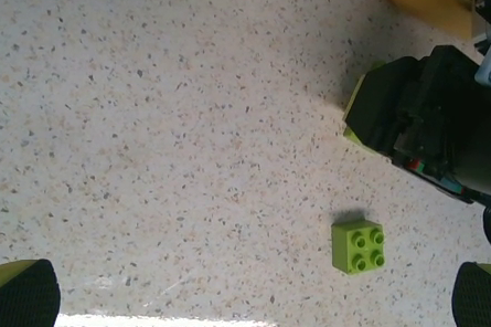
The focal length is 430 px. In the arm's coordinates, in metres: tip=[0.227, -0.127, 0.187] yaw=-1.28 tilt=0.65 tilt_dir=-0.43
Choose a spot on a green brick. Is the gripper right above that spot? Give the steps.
Green brick: pixel (358, 240)
Where the gripper would land: (123, 184)
Gap right in the image ≈ 0.153 m
Gap up in the image ≈ -0.045 m
Image right, in the arm's axes = (cos(yaw), sin(yaw)) = (cos(-1.28), sin(-1.28)) = (0.287, -0.958)
Image up, in the arm's axes = (-sin(yaw), cos(yaw)) = (0.958, 0.287)
Move = gap right * image right + gap up * image up = 0.153 * (0.287, -0.958) + (-0.045) * (0.958, 0.287) = (0.001, -0.159) m
New position = tip + move = (0.227, -0.127) + (0.001, -0.159) = (0.228, -0.286) m
Distance to move = sqrt(0.001^2 + (-0.159)^2) = 0.159 m
Lined up (within 0.02 m)? 0.159 >= 0.02, so no
